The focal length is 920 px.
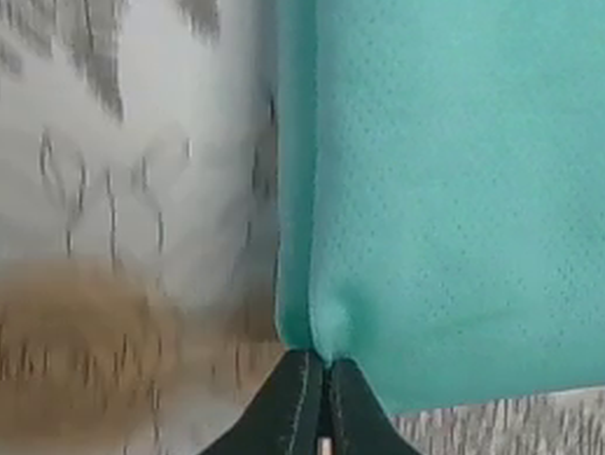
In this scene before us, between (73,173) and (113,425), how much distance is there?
0.157 ft

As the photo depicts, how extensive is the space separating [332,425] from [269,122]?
0.199 ft

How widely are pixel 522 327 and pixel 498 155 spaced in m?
0.03

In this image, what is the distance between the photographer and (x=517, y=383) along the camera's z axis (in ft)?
0.53

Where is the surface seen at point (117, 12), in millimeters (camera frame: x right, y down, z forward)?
(-27, -32, 139)

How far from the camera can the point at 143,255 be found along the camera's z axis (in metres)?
0.15

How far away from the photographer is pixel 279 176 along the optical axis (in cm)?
15.6

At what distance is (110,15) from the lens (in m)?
0.14

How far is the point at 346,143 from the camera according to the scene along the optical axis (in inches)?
5.52

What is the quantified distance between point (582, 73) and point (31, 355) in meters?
0.10

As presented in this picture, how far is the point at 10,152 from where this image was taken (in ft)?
0.46

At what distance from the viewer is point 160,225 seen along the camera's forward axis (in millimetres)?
153

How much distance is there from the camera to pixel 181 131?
0.487 feet

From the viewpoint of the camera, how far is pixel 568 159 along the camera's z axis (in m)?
0.15

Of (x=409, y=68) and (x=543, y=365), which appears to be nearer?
(x=409, y=68)

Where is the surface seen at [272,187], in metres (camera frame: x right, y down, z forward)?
(-0.005, -0.007, 0.158)

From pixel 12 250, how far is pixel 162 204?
2.5 centimetres

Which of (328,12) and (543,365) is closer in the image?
(328,12)

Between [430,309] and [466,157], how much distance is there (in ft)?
0.08

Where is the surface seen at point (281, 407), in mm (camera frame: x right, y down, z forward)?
(-3, 23, 115)
